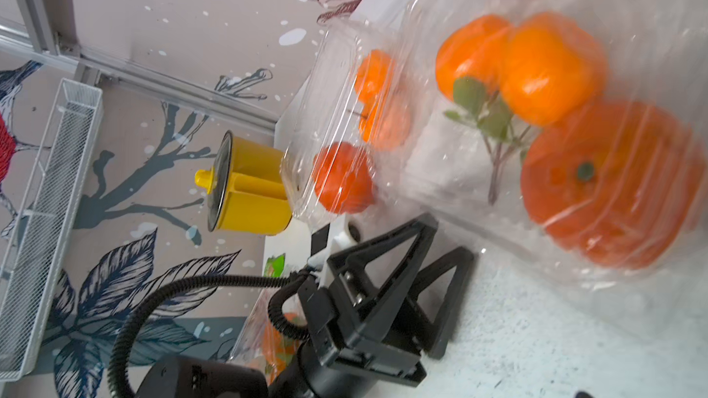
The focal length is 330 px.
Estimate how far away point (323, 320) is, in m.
0.201
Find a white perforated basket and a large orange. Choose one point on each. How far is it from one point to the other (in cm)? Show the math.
White perforated basket: at (20, 300), depth: about 52.2 cm
Large orange: at (343, 160), depth: about 34.4 cm
Difference across the image: about 57.4 cm
Depth difference = 52.2 - 34.4 = 17.8 cm
Total distance = sqrt(difference across the image^2 + depth difference^2) = sqrt(57.4^2 + 17.8^2) = 60.1 cm
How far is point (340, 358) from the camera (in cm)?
19.4
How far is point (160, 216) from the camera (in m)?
0.691
